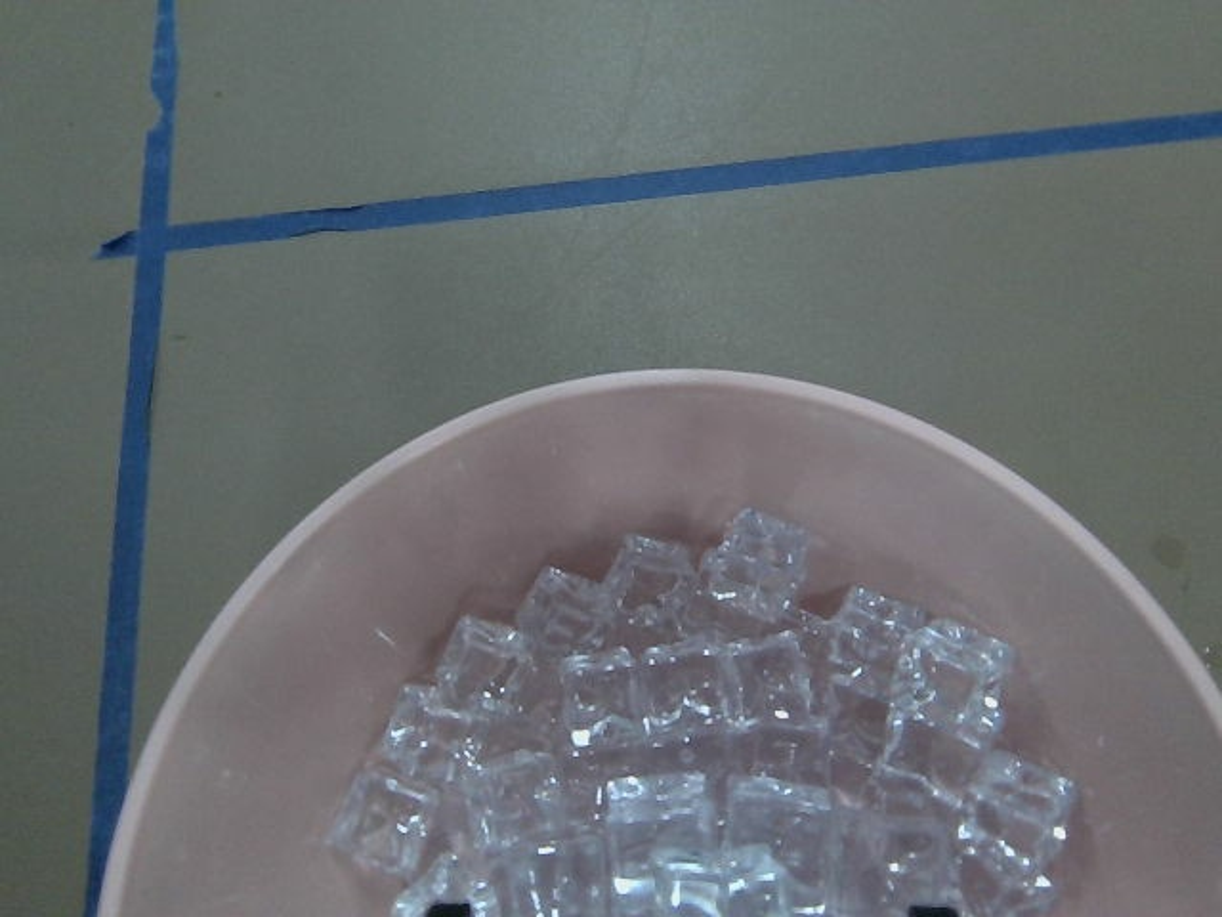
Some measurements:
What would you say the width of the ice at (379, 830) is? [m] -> 0.022 m
